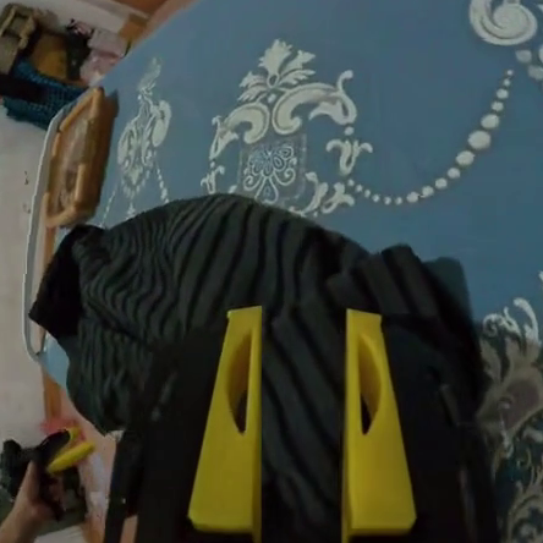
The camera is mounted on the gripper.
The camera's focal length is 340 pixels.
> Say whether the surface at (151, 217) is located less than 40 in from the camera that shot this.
yep
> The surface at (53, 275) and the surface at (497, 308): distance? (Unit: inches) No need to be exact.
about 32 in
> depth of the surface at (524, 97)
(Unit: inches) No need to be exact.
about 9 in
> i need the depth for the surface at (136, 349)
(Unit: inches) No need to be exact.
about 21 in
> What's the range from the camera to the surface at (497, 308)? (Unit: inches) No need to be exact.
about 9 in
